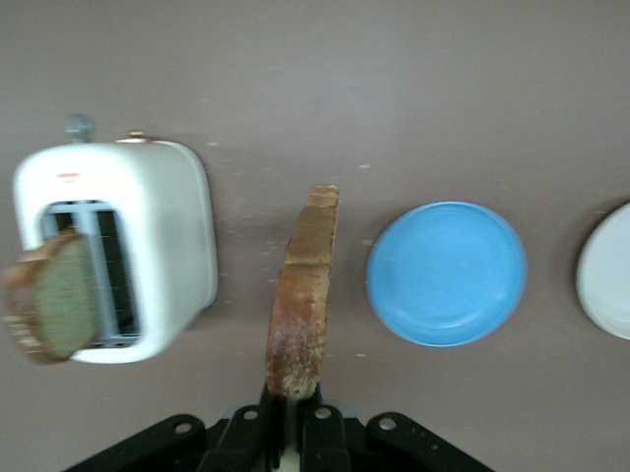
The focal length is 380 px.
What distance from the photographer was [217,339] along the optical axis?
0.56 metres

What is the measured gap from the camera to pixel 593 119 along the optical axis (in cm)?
46.4

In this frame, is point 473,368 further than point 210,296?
Yes

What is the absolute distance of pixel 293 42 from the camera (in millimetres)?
457

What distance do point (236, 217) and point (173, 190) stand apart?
121mm

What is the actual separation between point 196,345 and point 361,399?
25.8 cm

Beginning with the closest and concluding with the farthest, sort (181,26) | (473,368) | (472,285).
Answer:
(181,26)
(472,285)
(473,368)

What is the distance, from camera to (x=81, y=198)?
0.35 meters

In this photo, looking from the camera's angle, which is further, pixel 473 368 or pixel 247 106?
pixel 473 368

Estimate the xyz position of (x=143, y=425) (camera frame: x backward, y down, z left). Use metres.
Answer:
(-0.597, 0.292, 0.276)

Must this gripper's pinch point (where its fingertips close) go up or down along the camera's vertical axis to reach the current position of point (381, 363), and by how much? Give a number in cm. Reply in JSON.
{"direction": "down", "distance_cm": 11.7}

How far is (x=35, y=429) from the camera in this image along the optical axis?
607mm

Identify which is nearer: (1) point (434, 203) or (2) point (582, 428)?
(1) point (434, 203)

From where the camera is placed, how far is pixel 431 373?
0.55 meters

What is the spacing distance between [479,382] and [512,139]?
1.125 ft

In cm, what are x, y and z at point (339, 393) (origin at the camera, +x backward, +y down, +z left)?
(-56.7, 22.9, -3.1)

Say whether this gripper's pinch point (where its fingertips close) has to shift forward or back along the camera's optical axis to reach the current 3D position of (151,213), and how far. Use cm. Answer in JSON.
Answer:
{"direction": "forward", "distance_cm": 19.5}

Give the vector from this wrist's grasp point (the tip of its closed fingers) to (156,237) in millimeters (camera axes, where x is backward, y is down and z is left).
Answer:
(-200, -65, 145)

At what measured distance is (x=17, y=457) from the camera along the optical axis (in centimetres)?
62.1

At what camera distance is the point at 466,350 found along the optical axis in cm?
54.3

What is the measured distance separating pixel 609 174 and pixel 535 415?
1.171ft

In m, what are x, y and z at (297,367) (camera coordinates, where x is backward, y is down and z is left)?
(-0.123, 0.041, 0.007)

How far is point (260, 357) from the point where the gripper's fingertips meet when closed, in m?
0.42

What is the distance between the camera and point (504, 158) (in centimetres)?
47.9

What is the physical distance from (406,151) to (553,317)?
1.017ft

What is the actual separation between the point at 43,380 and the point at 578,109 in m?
0.84

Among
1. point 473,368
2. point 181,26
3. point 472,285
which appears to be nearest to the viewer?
point 181,26
